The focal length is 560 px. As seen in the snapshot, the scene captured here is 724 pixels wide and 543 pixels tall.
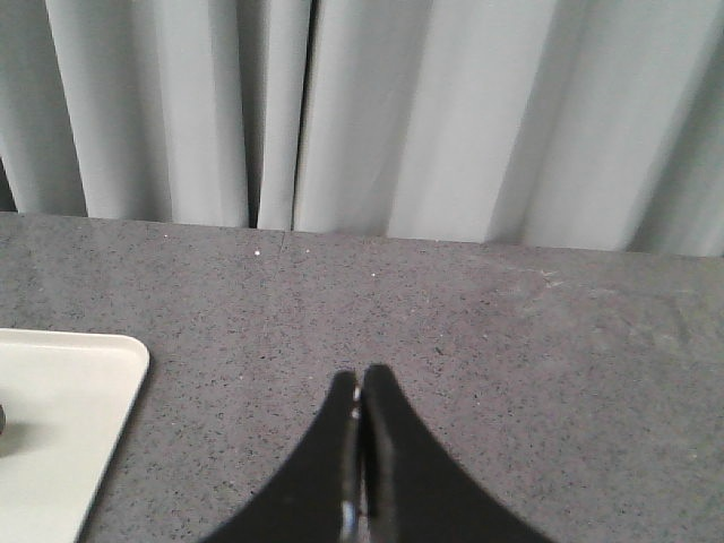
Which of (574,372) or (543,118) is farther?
(543,118)

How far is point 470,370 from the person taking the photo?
506 millimetres

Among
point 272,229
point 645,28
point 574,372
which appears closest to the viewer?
point 574,372

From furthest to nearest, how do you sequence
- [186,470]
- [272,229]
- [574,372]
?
1. [272,229]
2. [574,372]
3. [186,470]

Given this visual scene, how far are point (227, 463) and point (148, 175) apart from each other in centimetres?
38.8

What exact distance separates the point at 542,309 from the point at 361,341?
0.658 feet

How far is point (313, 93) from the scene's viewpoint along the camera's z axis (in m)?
0.57

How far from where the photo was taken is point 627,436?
1.507 ft

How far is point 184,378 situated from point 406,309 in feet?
0.73

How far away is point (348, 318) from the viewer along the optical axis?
55.0 centimetres

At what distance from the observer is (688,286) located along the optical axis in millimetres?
638

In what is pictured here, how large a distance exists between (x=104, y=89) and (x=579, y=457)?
1.860ft

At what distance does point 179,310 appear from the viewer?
21.22 inches

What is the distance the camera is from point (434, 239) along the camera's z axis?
0.70 m

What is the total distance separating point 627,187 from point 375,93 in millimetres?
314

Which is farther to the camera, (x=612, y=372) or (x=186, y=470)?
(x=612, y=372)

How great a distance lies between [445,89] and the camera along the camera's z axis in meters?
0.61

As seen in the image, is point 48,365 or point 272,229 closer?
point 48,365

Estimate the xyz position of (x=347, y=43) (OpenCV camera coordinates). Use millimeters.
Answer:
(-10, -209, 543)

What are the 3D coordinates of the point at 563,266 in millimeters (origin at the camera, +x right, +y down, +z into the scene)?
(239, 9, 652)

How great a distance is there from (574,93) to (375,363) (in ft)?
1.21

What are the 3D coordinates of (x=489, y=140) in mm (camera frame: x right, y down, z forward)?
(143, -129, 611)

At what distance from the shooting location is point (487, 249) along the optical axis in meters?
0.67
